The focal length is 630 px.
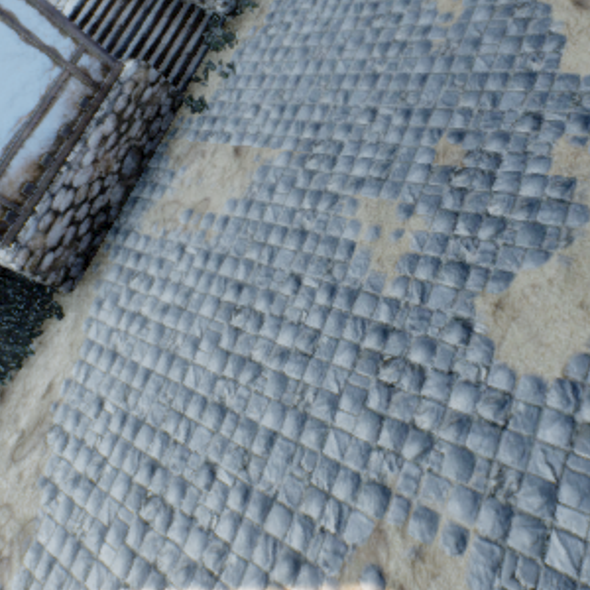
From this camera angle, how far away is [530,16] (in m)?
6.34

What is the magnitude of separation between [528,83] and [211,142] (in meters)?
4.48

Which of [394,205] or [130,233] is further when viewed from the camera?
[130,233]

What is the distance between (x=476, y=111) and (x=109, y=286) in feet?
17.4

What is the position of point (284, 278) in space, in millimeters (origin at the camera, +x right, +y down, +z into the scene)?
(-103, -232, 6961)

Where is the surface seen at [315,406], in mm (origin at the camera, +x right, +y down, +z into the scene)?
(210, 962, 6133)

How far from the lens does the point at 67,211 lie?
8722 millimetres

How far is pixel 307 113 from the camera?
782 centimetres

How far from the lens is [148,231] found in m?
8.71

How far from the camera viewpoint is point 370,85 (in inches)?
289

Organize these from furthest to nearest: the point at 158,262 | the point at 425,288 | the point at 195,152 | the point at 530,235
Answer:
the point at 195,152
the point at 158,262
the point at 425,288
the point at 530,235

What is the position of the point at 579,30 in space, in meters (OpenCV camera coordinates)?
(2.93, -2.72, 5.91)

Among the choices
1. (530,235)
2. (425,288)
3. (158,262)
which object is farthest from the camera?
(158,262)

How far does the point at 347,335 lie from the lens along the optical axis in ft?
20.4

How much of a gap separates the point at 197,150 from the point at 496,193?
15.2 ft

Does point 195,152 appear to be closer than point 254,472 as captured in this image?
No

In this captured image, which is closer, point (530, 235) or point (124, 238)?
point (530, 235)

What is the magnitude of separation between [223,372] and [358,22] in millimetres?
4819

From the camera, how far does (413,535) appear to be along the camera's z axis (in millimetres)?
5194

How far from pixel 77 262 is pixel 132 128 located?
2041mm

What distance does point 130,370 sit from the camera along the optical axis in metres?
7.79

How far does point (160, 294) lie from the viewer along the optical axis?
26.4ft

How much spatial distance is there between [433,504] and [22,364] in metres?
6.13
